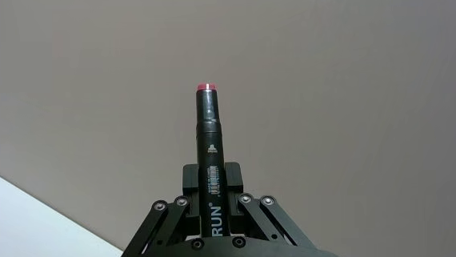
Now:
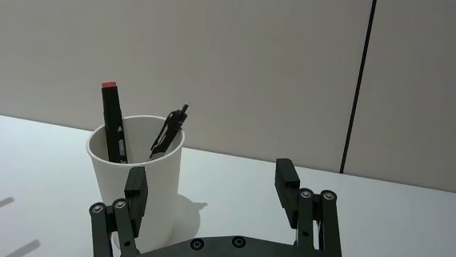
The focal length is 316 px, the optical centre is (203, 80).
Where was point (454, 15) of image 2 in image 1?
out of view
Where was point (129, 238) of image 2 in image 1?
on the gripper
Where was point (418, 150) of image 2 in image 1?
out of view
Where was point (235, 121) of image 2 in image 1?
out of view
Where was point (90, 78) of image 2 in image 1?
[127, 175]
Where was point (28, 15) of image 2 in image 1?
[84, 80]
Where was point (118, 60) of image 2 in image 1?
[171, 166]
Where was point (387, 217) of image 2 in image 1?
out of view
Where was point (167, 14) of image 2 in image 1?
[254, 132]
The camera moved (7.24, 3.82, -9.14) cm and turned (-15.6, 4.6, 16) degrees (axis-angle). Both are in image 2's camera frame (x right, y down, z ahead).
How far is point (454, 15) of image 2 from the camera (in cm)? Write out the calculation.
Same point in image 1: out of view, so can't triangulate
Estimated depth ≈ 31.4 cm
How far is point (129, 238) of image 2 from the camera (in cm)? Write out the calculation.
Same point in image 1: it moves with the camera, so can't triangulate
Estimated depth ≈ 11.8 cm
